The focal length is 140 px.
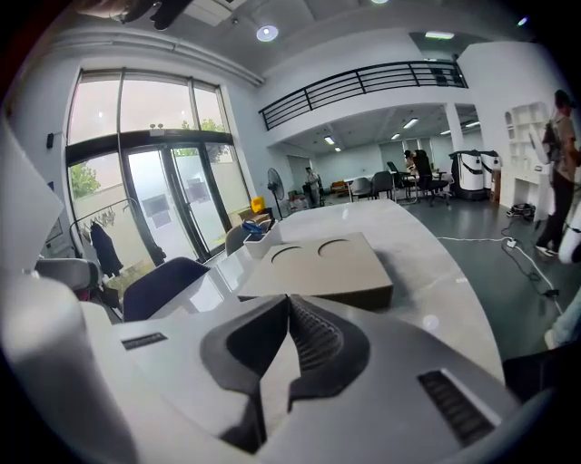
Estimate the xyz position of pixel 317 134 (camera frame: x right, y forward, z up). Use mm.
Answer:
(860, 4075, 3251)

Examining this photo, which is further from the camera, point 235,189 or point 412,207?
point 235,189

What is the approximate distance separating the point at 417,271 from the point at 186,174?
318.2 cm

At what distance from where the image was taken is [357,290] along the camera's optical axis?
158 mm

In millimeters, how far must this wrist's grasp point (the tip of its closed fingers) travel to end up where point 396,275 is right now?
221

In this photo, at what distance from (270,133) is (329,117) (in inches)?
71.98

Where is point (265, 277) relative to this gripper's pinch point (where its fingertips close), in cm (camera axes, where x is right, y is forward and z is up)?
(-4.1, 13.3, -3.4)

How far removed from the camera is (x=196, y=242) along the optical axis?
2.271 m

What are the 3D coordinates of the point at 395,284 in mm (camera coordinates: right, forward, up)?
(173, 189, -91)

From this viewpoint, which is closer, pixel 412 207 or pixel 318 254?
pixel 318 254

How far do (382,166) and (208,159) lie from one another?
255.12 inches

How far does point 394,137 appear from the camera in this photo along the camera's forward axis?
434.8cm

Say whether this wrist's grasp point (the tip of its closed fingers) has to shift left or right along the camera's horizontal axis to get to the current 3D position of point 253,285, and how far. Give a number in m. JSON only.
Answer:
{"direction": "left", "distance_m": 0.060}

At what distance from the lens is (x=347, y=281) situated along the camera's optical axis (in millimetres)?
177

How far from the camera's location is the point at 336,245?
0.281 m

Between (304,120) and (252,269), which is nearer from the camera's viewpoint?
(252,269)

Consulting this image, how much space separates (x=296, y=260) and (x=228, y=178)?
3419 millimetres

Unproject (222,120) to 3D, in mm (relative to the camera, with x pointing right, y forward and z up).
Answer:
(-1851, 2858, 2953)

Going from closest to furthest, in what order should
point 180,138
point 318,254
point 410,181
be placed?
point 318,254 < point 180,138 < point 410,181

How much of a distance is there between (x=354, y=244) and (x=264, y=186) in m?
3.782

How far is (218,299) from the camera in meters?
0.275

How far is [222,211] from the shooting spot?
9.150 feet

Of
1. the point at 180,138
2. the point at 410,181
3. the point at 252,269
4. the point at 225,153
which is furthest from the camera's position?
the point at 225,153

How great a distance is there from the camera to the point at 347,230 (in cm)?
44.9

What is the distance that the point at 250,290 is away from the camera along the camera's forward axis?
0.215 metres

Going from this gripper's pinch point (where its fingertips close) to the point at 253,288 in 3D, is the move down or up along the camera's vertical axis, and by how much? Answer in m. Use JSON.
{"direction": "down", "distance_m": 0.047}

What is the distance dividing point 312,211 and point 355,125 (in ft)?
15.030
